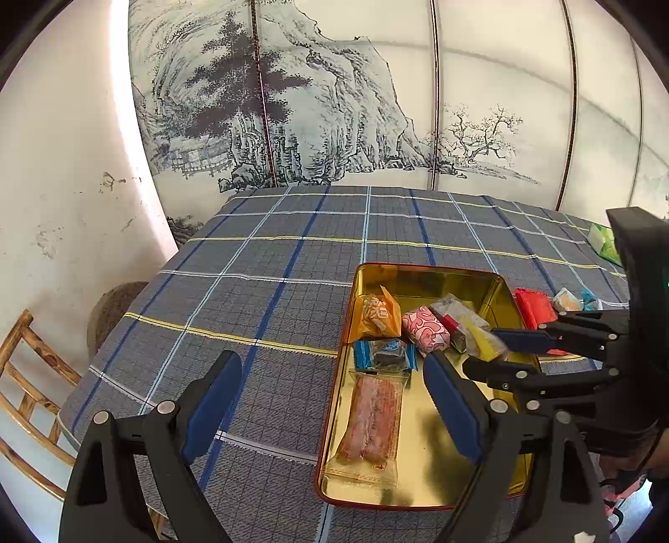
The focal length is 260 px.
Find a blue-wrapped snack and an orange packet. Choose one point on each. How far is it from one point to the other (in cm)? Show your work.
Blue-wrapped snack: pixel (379, 355), depth ≈ 22.1 cm
Orange packet: pixel (377, 315), depth ≈ 24.7 cm
Offset across the image ≈ 3.2 cm
Depth offset = 24.7 − 22.1 = 2.6 cm
Distance = √(offset across the image² + depth offset²) = √(3.2² + 2.6²) = 4.1 cm
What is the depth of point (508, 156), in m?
0.591
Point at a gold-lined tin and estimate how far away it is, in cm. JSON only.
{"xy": [433, 474], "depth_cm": 15.2}
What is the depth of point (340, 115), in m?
0.613
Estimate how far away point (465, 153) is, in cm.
63.1
